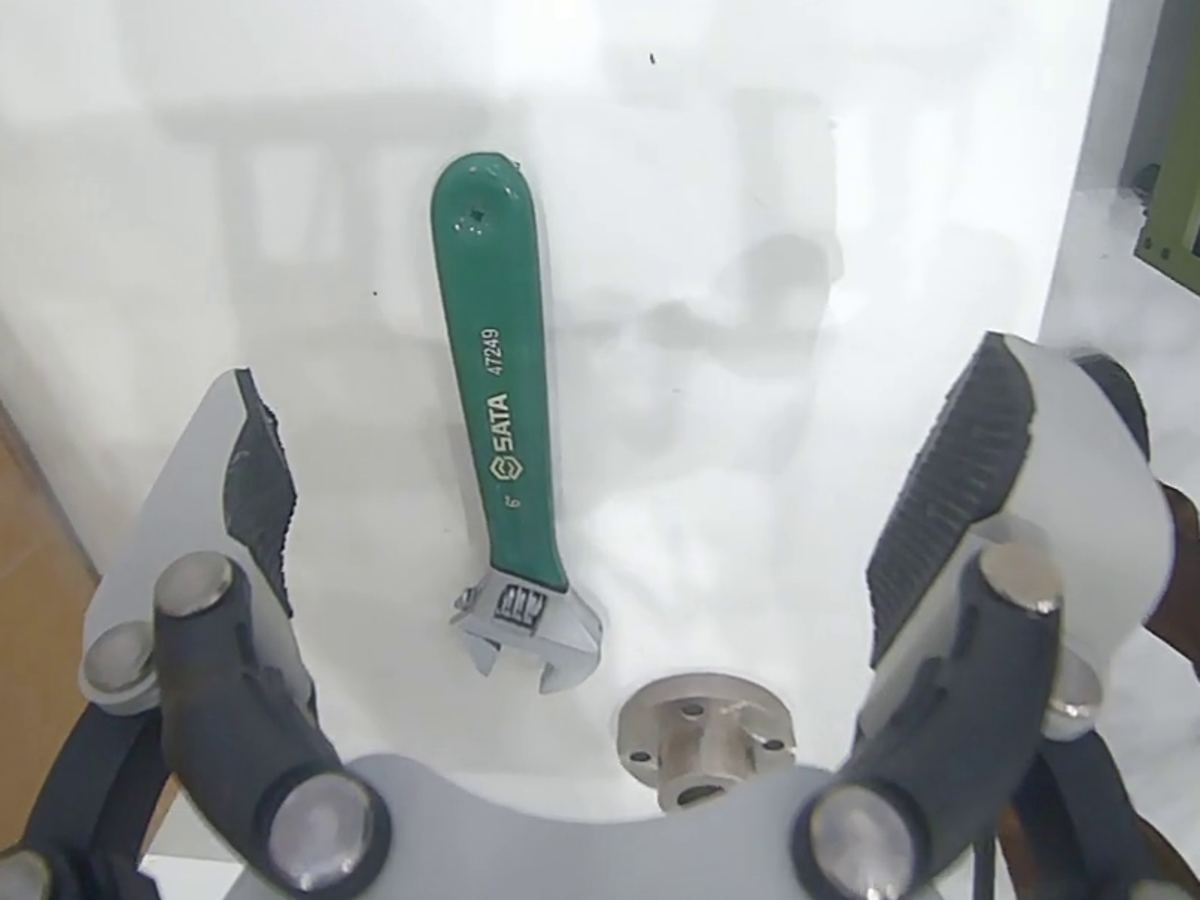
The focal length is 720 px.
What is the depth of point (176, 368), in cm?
17.1
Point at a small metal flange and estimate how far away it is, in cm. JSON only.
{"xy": [707, 745], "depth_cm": 20.8}
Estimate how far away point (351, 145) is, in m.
0.140
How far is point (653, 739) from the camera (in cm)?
21.8
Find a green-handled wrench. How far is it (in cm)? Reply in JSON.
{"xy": [497, 392], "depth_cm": 16.0}
